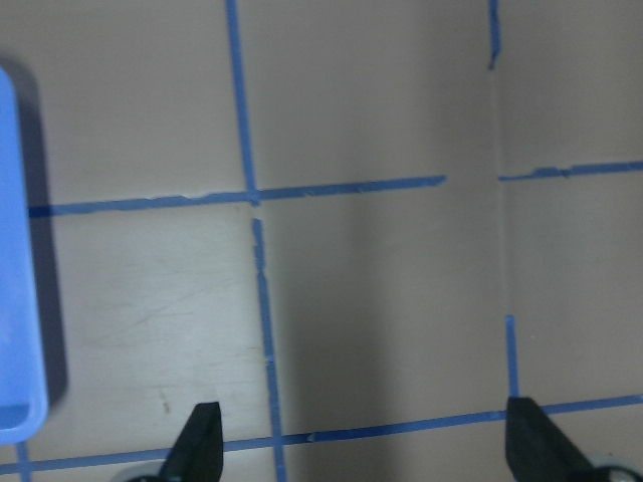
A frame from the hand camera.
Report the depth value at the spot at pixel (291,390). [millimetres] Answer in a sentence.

In this image, the depth of the spot at pixel (291,390) is roughly 452 millimeters.

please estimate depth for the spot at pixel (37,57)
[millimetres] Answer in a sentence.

The spot at pixel (37,57) appears at a camera distance of 413 millimeters.

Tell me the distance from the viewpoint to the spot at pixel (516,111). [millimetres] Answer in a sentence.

From the look of it, the spot at pixel (516,111) is 448 millimeters from the camera.

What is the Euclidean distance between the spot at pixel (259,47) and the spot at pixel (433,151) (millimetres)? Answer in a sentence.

Taking depth into account, the spot at pixel (259,47) and the spot at pixel (433,151) are 188 millimeters apart.

